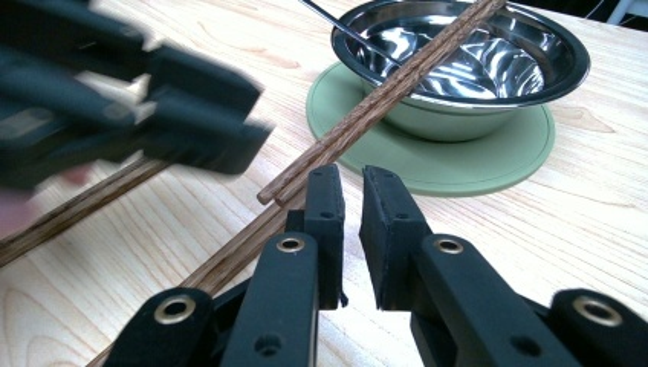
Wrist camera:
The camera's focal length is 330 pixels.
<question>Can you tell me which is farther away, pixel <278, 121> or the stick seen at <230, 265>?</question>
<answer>Pixel <278, 121>.</answer>
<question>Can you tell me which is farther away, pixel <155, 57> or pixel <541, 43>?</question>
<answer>Pixel <541, 43>.</answer>
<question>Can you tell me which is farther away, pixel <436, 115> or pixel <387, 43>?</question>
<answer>Pixel <387, 43>.</answer>
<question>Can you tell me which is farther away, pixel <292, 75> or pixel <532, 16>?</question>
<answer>Pixel <292, 75>.</answer>
